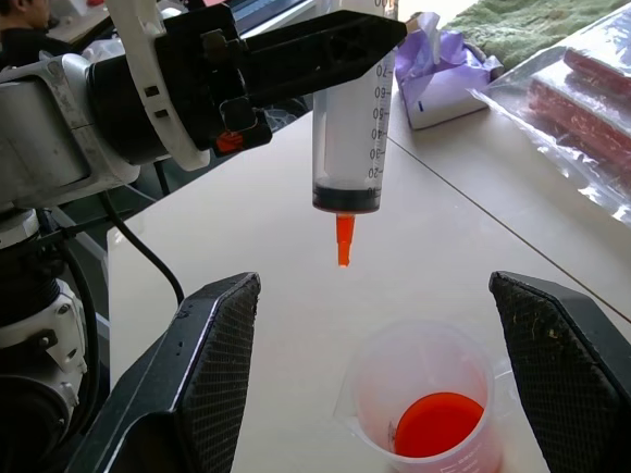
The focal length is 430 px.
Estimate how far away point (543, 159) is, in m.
0.384
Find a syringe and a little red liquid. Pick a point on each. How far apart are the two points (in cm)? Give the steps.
Syringe: at (353, 110), depth ≈ 18.0 cm
Little red liquid: at (440, 420), depth ≈ 26.0 cm
Difference in the image plane ≈ 17.1 cm
Depth difference = 26.0 - 18.0 = 8.0 cm
Total distance = √(difference in the image plane² + depth difference²) = √(17.1² + 8.0²) = 18.9 cm
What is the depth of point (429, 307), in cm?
33.0
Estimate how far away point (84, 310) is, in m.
0.267
